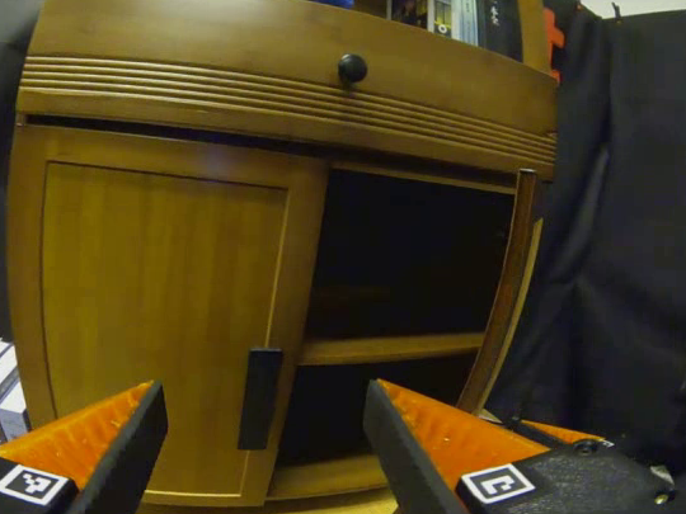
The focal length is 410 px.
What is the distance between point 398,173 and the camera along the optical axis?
1.197 feet

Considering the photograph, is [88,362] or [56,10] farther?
[88,362]

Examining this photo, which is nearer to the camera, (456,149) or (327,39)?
(327,39)

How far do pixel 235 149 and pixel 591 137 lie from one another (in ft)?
2.63

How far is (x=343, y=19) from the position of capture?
0.29 meters

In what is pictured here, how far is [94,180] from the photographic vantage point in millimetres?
274

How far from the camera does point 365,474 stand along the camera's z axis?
1.745 feet

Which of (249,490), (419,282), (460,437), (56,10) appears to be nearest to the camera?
(460,437)

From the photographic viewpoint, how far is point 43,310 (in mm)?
294

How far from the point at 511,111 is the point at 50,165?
442mm

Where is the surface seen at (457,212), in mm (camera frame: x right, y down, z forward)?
(174, -70, 592)

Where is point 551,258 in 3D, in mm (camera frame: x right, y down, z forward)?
(426, 18, 753)

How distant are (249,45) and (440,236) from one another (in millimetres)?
441

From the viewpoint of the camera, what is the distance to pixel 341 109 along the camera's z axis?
31.7 cm

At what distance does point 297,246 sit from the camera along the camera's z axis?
35.1 centimetres

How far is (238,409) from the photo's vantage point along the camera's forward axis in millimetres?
394

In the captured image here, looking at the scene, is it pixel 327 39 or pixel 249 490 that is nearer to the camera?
pixel 327 39

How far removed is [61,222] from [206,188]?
13.0 cm

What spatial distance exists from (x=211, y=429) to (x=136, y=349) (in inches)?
5.60

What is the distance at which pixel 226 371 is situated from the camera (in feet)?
1.23

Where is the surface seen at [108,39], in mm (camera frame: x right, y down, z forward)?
(-181, -192, 238)

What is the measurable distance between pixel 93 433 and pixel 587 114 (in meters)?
0.99

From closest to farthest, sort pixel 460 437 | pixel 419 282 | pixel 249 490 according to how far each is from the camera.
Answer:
pixel 460 437 < pixel 249 490 < pixel 419 282
